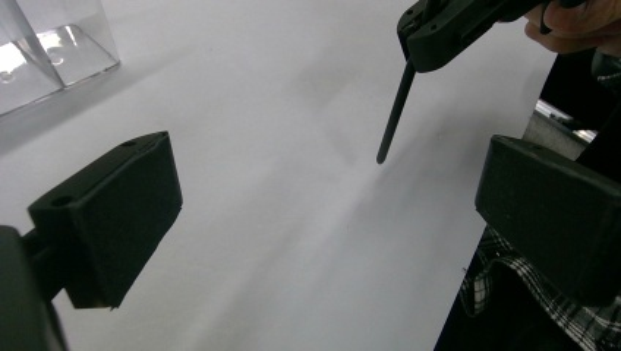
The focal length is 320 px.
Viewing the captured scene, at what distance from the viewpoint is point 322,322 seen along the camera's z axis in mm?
177

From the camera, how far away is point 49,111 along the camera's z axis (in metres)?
0.20

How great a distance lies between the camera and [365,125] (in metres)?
0.26

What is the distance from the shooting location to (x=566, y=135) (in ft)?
4.43

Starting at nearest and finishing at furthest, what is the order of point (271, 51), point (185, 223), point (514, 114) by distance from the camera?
1. point (185, 223)
2. point (271, 51)
3. point (514, 114)

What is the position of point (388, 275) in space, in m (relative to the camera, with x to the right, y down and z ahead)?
(0.049, 0.063, 0.200)

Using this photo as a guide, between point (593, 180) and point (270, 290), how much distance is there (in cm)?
15.5

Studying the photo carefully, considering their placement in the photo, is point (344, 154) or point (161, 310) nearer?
point (161, 310)

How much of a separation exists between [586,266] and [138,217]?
0.311ft

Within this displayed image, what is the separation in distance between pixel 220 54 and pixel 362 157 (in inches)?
5.78

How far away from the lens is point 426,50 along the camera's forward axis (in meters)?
0.14

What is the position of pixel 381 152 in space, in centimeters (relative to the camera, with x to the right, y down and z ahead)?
(5.1, -1.6, 22.7)

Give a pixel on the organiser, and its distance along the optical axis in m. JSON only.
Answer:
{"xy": [44, 59], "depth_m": 0.190}

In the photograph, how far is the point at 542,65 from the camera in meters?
0.39

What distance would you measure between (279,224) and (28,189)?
0.466 ft

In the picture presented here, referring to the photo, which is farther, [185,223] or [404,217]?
[404,217]

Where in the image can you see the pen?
(396, 110)

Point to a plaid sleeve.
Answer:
[552,303]

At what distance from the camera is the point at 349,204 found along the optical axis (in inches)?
8.65

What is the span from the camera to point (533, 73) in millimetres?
373
